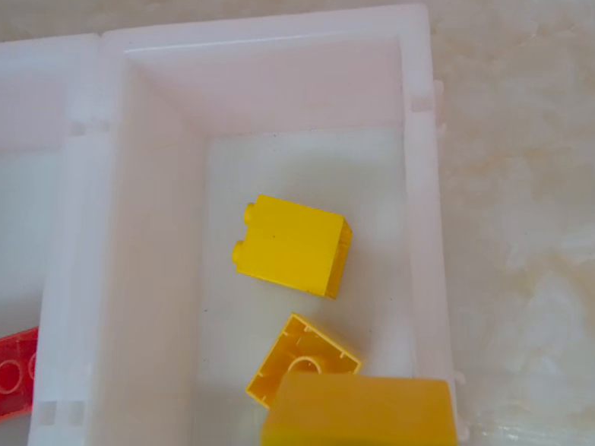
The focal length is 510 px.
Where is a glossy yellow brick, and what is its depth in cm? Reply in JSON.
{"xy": [289, 252], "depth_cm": 20.8}
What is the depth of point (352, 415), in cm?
8.4
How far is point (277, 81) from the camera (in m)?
0.20
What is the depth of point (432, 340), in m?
0.15
